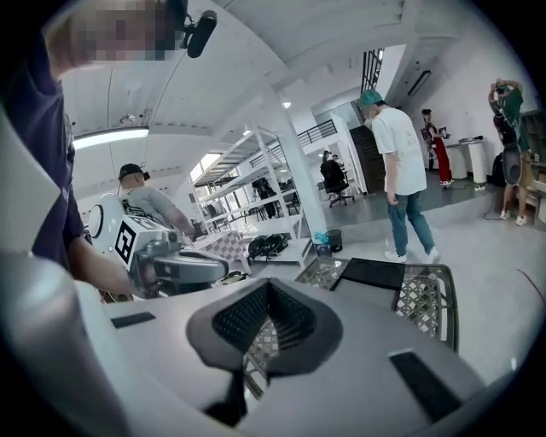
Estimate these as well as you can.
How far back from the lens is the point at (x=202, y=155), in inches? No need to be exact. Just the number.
102
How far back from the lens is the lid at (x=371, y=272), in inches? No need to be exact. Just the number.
13
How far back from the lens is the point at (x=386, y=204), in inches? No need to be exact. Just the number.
59
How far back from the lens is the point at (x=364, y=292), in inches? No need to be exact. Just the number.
11
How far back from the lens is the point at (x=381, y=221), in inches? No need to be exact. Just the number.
49
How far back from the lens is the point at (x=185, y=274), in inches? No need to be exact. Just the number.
5
